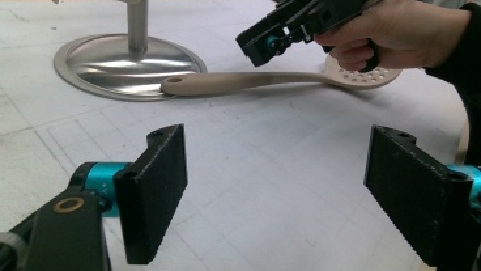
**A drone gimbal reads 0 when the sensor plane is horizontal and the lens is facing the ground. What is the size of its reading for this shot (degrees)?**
53°

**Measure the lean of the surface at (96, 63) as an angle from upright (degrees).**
87°

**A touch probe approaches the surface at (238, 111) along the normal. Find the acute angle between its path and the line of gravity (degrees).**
0°

